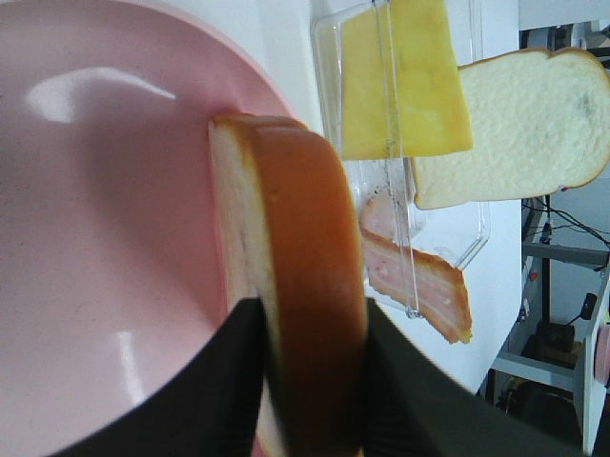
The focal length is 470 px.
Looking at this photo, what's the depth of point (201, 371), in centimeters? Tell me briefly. The camera sees point (201, 371) at a depth of 8.3 cm.
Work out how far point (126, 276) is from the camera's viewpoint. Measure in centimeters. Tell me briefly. Along the camera's viewing axis, point (126, 276) is 18.2 cm out.
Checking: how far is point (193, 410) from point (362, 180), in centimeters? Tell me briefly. distance from point (193, 410) to point (362, 180) is roughly 21.8 cm
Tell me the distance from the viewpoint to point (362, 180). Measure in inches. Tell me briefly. From the lens, point (362, 180) is about 10.9 in away.
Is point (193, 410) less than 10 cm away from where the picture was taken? yep
